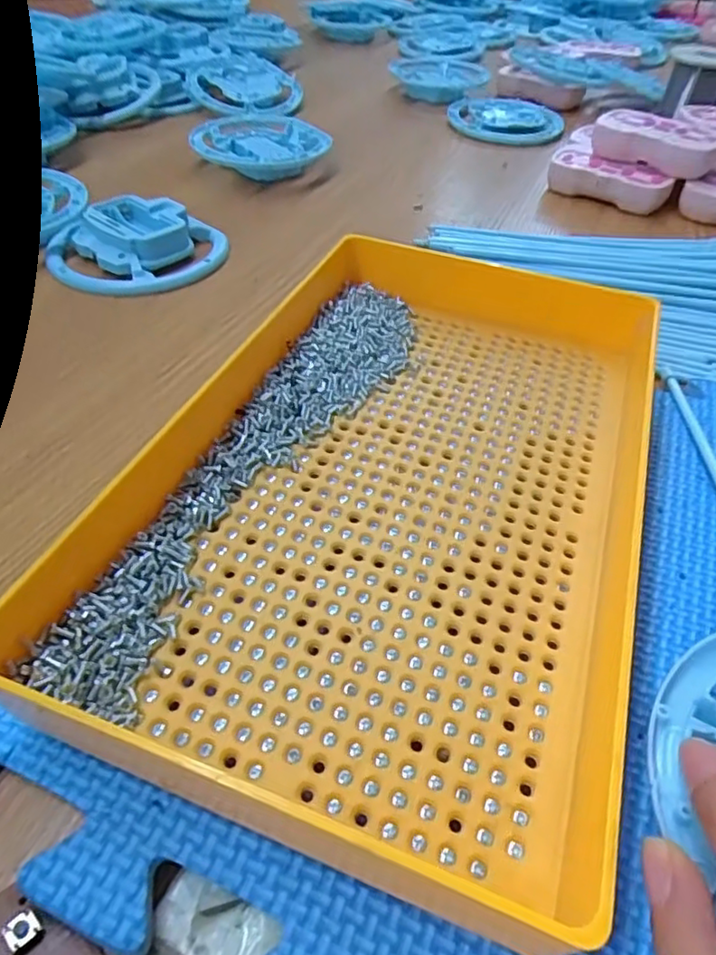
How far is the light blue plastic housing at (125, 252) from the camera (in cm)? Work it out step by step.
Opposite edges: (44, 249), (229, 249)
True span ≈ 10.8 cm
Span in the image = 229 - 44 = 185 px
Focal length ≈ 610 px
Distance from the camera = focal length * true span / span in the image = 610 * 10.8 / 185 = 35.6 cm
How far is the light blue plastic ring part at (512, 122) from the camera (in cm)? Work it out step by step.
Opposite edges: (447, 115), (564, 128)
True span ≈ 11.0 cm
Span in the image = sqrt((564 - 447)^2 + (128 - 115)^2) = 118 px
Distance from the camera = focal length * true span / span in the image = 610 * 11.0 / 118 = 56.9 cm
